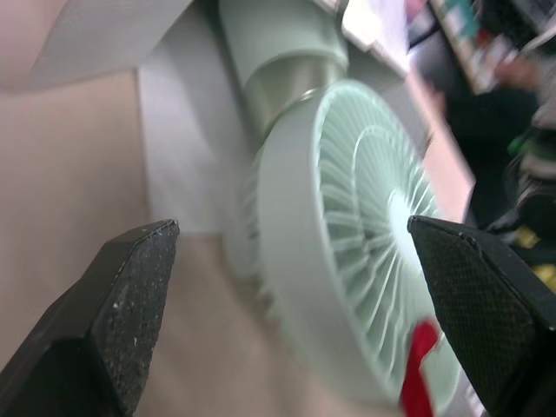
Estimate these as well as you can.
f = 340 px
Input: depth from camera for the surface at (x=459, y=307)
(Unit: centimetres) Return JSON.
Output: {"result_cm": 7.7}
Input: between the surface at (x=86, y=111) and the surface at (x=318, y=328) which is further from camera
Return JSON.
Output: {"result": "surface at (x=86, y=111)"}
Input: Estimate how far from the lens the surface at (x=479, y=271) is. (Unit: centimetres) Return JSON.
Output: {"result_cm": 6.9}
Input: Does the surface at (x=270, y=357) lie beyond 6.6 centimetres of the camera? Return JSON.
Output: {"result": true}
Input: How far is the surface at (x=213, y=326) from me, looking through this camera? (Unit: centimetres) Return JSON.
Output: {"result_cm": 14.9}
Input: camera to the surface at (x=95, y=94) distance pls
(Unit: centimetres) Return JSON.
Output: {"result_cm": 15.0}
